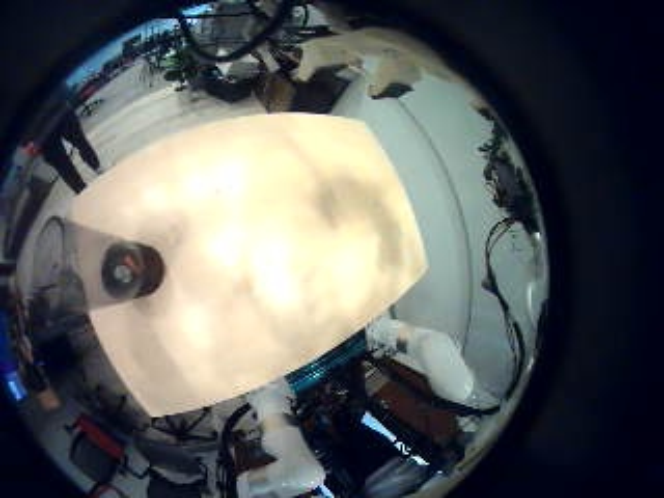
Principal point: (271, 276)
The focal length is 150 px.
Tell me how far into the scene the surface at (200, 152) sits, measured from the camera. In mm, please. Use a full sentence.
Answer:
Looking through the camera, the surface at (200, 152) is about 318 millimetres away.
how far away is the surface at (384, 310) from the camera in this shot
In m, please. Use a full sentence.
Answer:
Relative to the camera, the surface at (384, 310) sits at a depth of 0.446 metres.
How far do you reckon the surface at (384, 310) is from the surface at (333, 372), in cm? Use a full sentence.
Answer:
The surface at (384, 310) and the surface at (333, 372) are 28.4 centimetres apart.
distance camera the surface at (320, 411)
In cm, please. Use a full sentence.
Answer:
The estimated depth of the surface at (320, 411) from the camera is 50.8 centimetres.
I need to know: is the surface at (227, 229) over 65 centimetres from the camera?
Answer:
No.
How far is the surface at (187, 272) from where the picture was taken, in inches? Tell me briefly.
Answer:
The surface at (187, 272) sits 12.8 inches from the camera.
